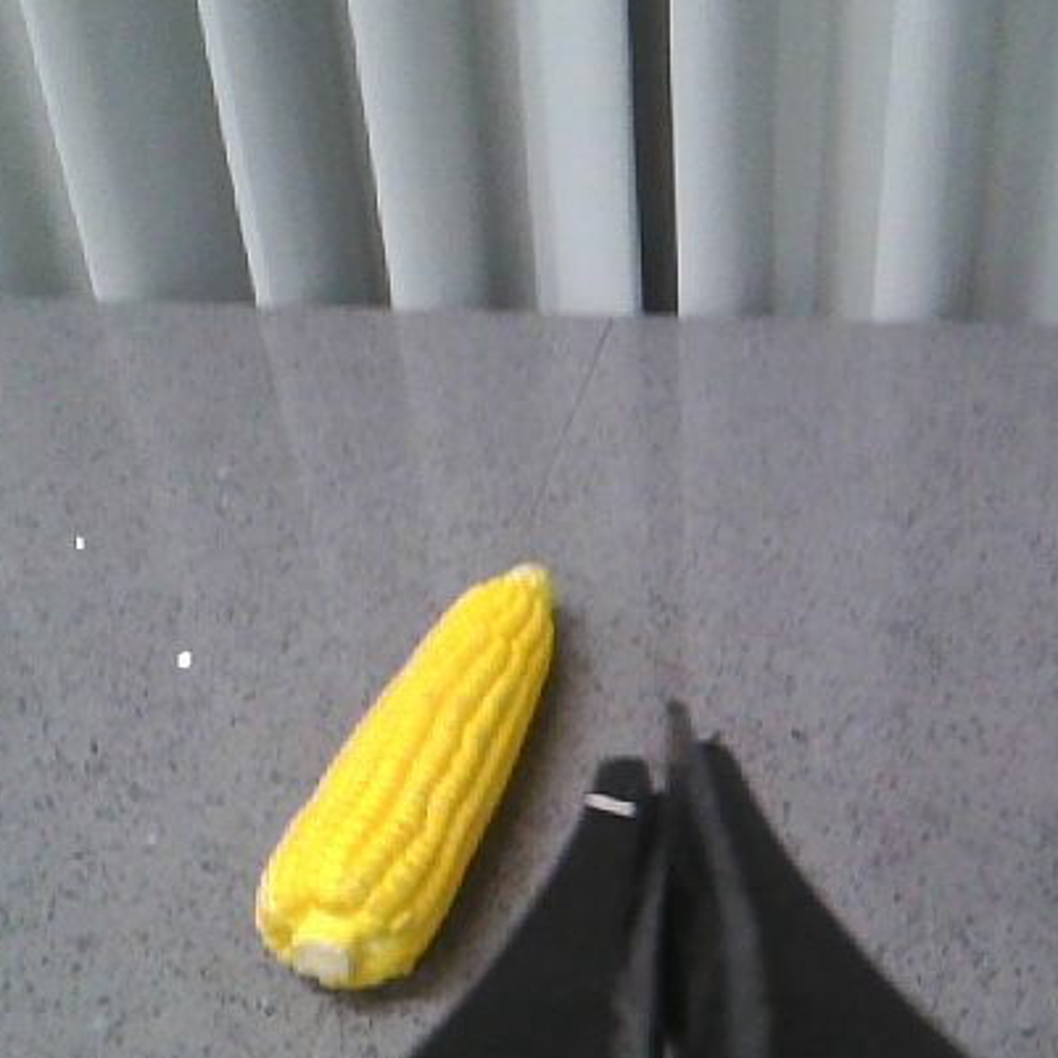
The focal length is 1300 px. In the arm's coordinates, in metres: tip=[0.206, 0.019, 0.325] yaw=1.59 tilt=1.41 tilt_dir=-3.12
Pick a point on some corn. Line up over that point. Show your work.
Corn: pixel (415, 779)
Spot straight below the gripper: below the image
Gap right in the image ≈ -0.080 m
Gap up in the image ≈ 0.196 m
Image right, in the arm's axes = (cos(yaw), sin(yaw)) = (cos(1.59), sin(1.59)) = (-0.019, 1.000)
Image up, in the arm's axes = (-sin(yaw), cos(yaw)) = (-1.000, -0.019)
Move = gap right × image right + gap up × image up = -0.080 × (-0.019, 1.000) + 0.196 × (-1.000, -0.019) = (-0.194, -0.084) m
New position = tip + move = (0.206, 0.019) + (-0.194, -0.084) = (0.012, -0.065) m
Distance to move = √((-0.194)² + (-0.084)²) = 0.211 m
Lined up to begin with (within 0.02 m)? 0.211 ≥ 0.02, so no
